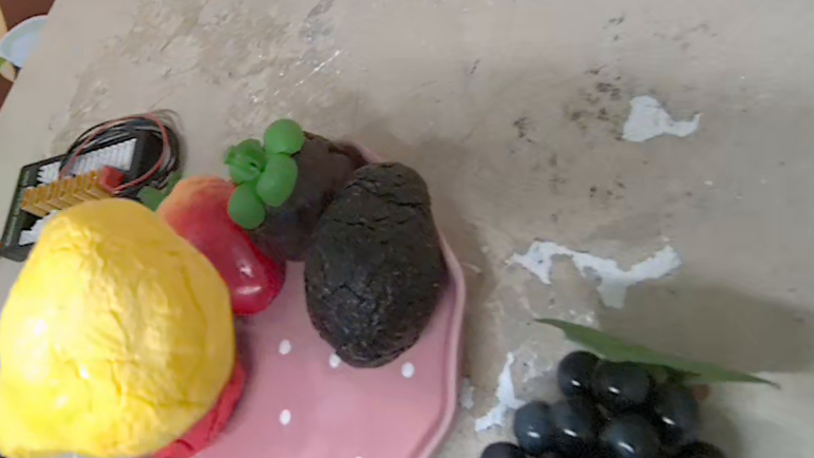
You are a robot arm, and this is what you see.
**If this photo were placed immediately to the left of another photo, would the yellow lemon be closer to the join than to this photo's outer edge? Return JSON.**
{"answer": "no"}

**For someone standing across from the camera and looking straight back at it, is the avocado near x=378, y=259 to the right or left of the yellow lemon? Return JSON.**
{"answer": "left"}

**Using a heat-style depth colormap where near is light and far is dark, would the yellow lemon or the avocado be the lighter patch? Answer the avocado or the yellow lemon. Return JSON.**
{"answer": "the yellow lemon"}

